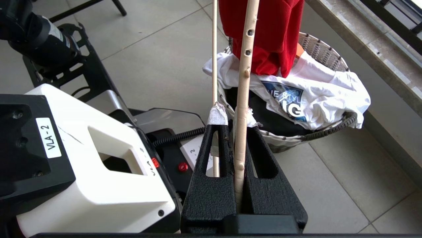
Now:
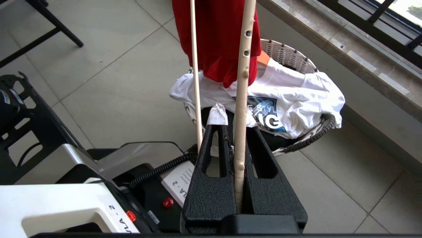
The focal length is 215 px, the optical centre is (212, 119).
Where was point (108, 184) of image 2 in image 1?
[139, 131]
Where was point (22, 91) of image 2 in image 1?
[79, 39]
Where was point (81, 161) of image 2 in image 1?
[120, 107]
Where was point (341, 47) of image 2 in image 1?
[377, 53]
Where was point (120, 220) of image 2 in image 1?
[147, 162]
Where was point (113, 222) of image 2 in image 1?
[142, 162]
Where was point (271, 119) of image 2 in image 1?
[293, 108]
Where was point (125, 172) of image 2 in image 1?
[150, 132]
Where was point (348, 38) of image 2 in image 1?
[387, 45]
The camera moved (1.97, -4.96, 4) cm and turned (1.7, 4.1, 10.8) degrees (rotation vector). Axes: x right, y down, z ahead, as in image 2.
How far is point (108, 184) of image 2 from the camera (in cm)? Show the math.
In image 1: (139, 131)
Lens distortion: small
Corrected for the turn = (139, 131) rotated by (-1.7, -4.1, -10.8) degrees = (126, 153)
Disparity in y = 153 - 184 = -31 px
Pixels from centre = 153 - 119 = 34 px
Depth = (focal length * move down - pixels from centre * move ahead) / disparity = (215 * (-4.96) - 34 * 4) / (-31) = (-1066.4 - 136) / (-31) = -1202.4 / (-31) = 38.8 cm
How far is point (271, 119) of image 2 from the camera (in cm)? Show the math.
In image 1: (293, 108)
Lens distortion: small
Corrected for the turn = (293, 108) rotated by (-1.7, -4.1, -10.8) degrees = (273, 101)
Disparity in y = 101 - 119 = -18 px
Pixels from centre = 101 - 119 = -18 px
Depth = (focal length * move down - pixels from centre * move ahead) / disparity = (215 * (-4.96) - (-18) * 4) / (-18) = (-1066.4 - (-72)) / (-18) = -994.4 / (-18) = 55.2 cm
